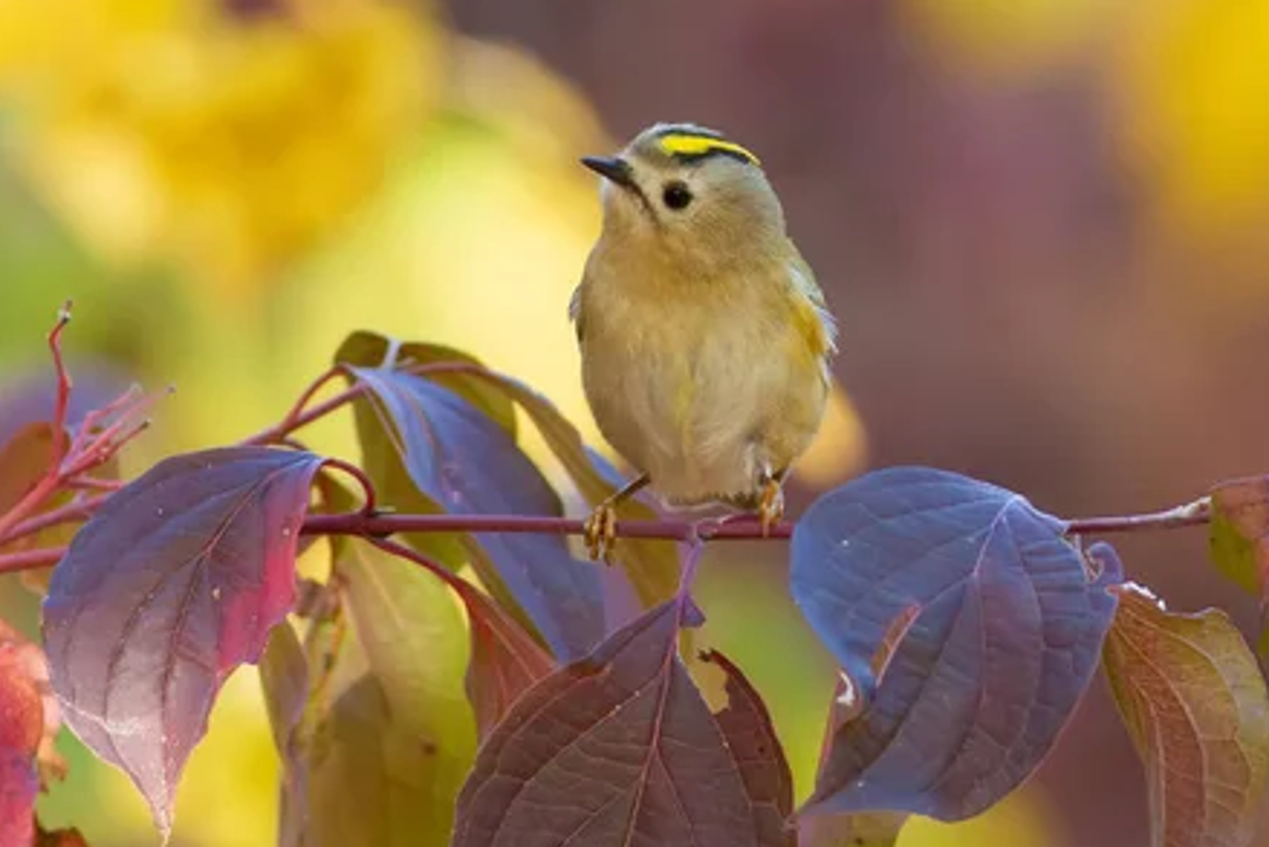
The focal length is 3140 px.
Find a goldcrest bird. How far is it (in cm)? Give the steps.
Location: (698, 328)
Opposite edges: (680, 125), (715, 501)
Size in the image = sqrt((715 - 680)^2 + (501 - 125)^2) = 378 px
True size: about 7.0 cm
Depth = focal length * true size / size in the image = 3140 * 7.0 / 378 = 58.1 cm
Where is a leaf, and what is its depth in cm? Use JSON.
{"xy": [368, 750], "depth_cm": 46.7}
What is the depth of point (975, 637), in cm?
37.0
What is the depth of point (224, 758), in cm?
77.8
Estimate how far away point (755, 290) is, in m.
0.591
